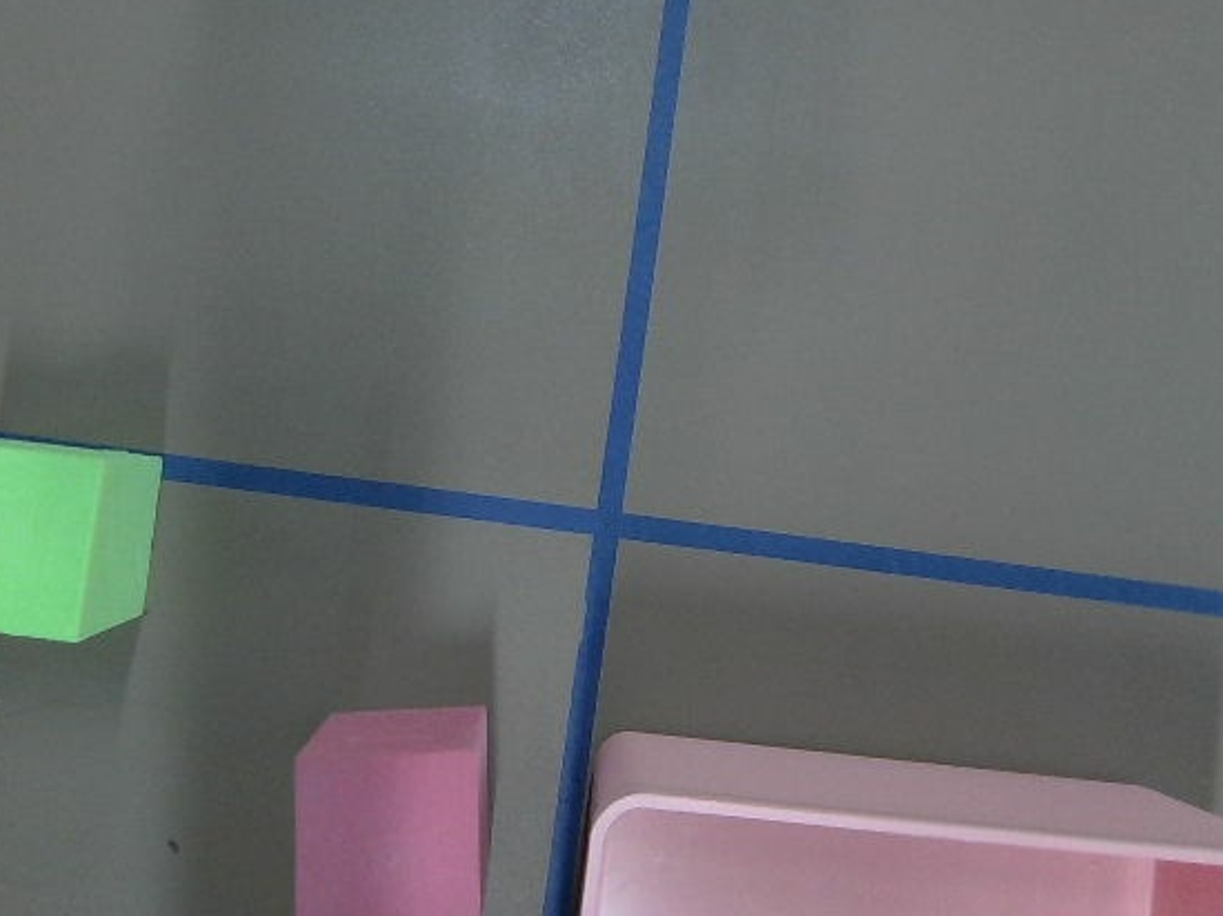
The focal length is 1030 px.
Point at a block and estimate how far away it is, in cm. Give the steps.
Position in the image: (27, 539)
Edge pixels: (16, 633), (38, 443)
Span in the image = sqrt((38 - 16)^2 + (633 - 443)^2) = 191 px
Actual span: about 6.2 cm
Distance from the camera = focal length * actual span / span in the image = 1030 * 6.2 / 191 = 33.4 cm
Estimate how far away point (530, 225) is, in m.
0.410
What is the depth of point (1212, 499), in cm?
41.8
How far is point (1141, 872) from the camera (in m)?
0.408
